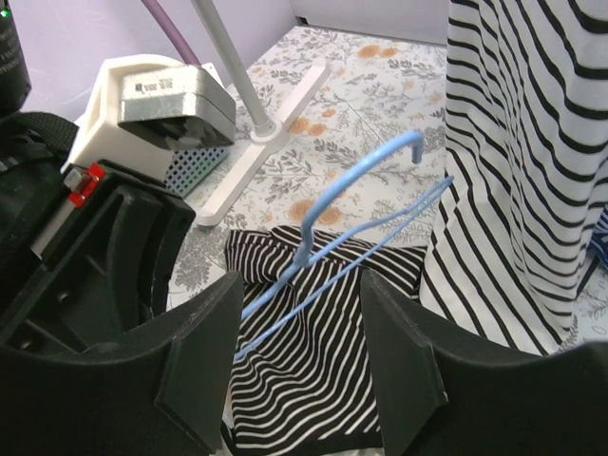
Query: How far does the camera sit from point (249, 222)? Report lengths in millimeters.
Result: The distance from the camera to point (249, 222) is 533 millimeters.
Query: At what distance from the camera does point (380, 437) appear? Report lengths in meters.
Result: The z-distance from the camera to point (380, 437) is 0.306 meters.
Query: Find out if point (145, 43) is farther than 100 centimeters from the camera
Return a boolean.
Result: False
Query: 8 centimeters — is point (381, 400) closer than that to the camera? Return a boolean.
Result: False
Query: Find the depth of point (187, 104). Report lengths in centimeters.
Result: Along the camera's viewing axis, point (187, 104) is 15.1 centimeters out.
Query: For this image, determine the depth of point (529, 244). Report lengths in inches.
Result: Point (529, 244) has a depth from the camera of 10.2 inches.
